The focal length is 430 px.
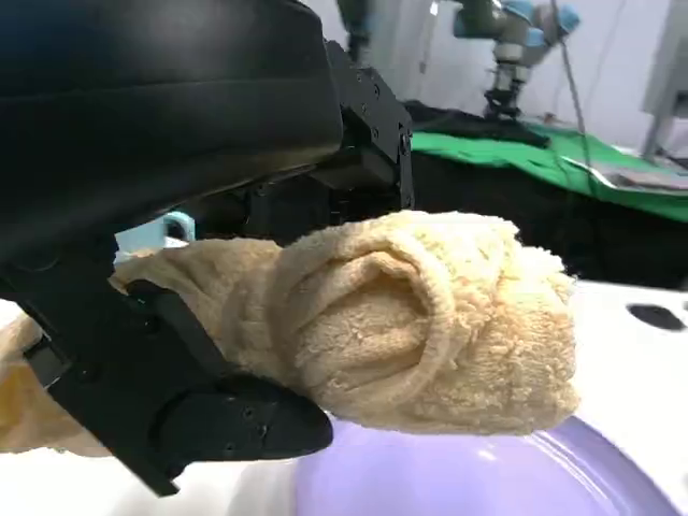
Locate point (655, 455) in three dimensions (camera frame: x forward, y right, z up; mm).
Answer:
(287, 210, -135)

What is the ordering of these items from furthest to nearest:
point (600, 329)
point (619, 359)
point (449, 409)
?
point (600, 329), point (619, 359), point (449, 409)

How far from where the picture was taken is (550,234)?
2.647 ft

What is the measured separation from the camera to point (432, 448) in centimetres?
26.1

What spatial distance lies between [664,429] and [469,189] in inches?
21.16

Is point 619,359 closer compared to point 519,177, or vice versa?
point 619,359

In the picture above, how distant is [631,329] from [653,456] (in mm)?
201

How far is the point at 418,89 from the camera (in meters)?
1.732

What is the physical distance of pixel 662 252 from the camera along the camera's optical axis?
0.807 metres

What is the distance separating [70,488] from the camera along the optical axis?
0.706ft

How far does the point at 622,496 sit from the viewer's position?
24.3 centimetres

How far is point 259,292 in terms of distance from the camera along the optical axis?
0.348 feet

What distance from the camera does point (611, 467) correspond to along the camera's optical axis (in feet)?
0.843

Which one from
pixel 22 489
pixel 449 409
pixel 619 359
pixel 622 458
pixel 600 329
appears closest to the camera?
pixel 449 409

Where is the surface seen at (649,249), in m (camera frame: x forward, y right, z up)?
(0.807, 0.578, 0.019)

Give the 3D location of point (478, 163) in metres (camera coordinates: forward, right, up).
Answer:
(0.768, 0.235, 0.175)

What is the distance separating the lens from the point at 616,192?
2.478ft

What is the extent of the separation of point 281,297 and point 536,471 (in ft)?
0.766

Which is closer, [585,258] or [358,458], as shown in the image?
[358,458]

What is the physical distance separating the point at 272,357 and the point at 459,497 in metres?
0.187

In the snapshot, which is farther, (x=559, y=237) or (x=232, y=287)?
(x=559, y=237)

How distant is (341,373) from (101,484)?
0.648 ft

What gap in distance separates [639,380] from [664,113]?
53.05 inches
